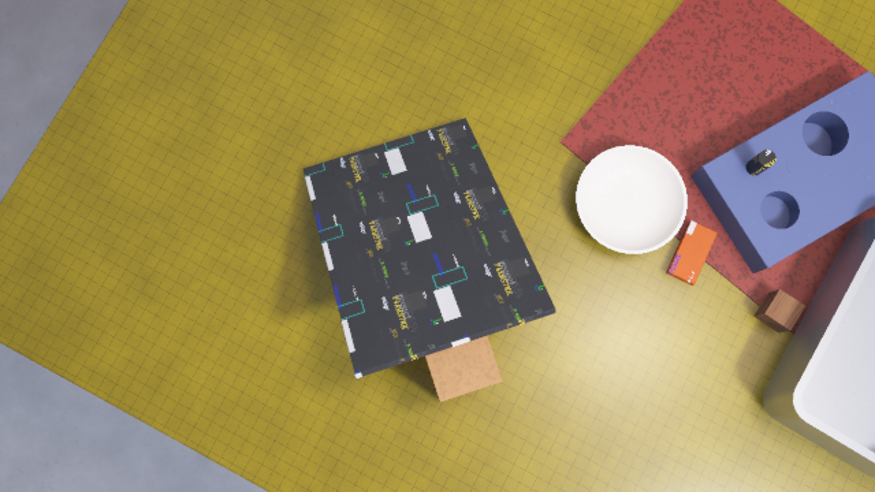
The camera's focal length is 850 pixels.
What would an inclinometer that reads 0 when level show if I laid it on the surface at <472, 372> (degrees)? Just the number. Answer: 0
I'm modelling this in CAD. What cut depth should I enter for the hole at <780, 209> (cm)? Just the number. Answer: 2.2
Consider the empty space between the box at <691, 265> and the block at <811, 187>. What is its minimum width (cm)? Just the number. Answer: 1.1
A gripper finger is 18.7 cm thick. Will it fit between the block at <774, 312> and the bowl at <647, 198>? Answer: No
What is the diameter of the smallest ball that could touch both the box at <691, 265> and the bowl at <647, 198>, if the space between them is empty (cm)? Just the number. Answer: 1.5
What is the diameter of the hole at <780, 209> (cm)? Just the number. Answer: 3.7
